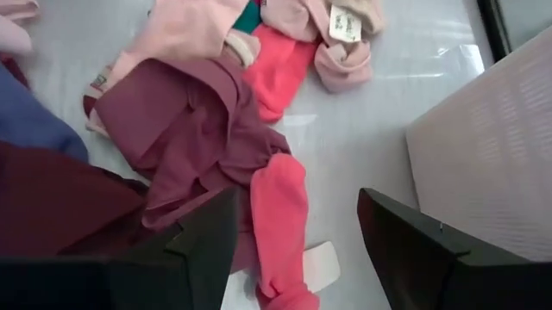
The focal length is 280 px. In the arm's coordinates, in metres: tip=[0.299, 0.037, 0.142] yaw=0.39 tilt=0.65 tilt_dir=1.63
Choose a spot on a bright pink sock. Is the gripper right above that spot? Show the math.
Bright pink sock: pixel (280, 215)
Spot straight below the gripper: (260, 211)
Offset right in the picture ≈ 0.016 m
Offset up in the picture ≈ -0.002 m
Picture right, in the arm's axes = (cos(yaw), sin(yaw)) = (cos(0.39), sin(0.39)) = (0.925, 0.380)
Picture up, in the arm's axes = (-sin(yaw), cos(yaw)) = (-0.380, 0.925)
Move = offset right × picture right + offset up × picture up = 0.016 × (0.925, 0.380) + (-0.002) × (-0.380, 0.925) = (0.016, 0.004) m
Target = tip + move = (0.299, 0.037) + (0.016, 0.004) = (0.315, 0.041) m
Length of the move = √(0.016² + 0.004²) = 0.016 m
Lined up (within 0.02 m)? 0.016 < 0.02, so yes
